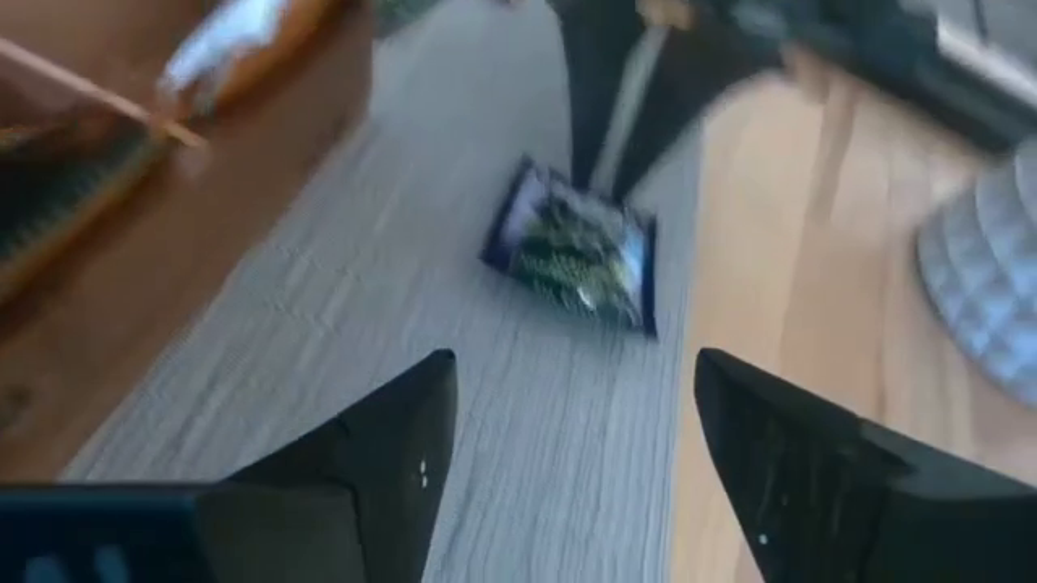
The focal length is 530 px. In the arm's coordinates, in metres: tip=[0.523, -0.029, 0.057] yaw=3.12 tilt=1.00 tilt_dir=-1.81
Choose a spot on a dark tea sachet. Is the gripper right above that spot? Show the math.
Dark tea sachet: pixel (571, 243)
Where the gripper would land: (484, 463)
Offset right in the image ≈ 0.027 m
Offset up in the image ≈ 0.082 m
Image right, in the arm's axes = (cos(yaw), sin(yaw)) = (cos(3.12), sin(3.12)) = (-1.000, 0.022)
Image up, in the arm's axes = (-sin(yaw), cos(yaw)) = (-0.022, -1.000)
Move = offset right · image right + offset up · image up = 0.027 · (-1.000, 0.022) + 0.082 · (-0.022, -1.000) = (-0.029, -0.081) m
Target = tip + move = (0.523, -0.029) + (-0.029, -0.081) = (0.494, -0.110) m
Distance to move = √((-0.029)² + (-0.081)²) = 0.086 m
Lined up (within 0.02 m)? 0.086 ≥ 0.02, so no
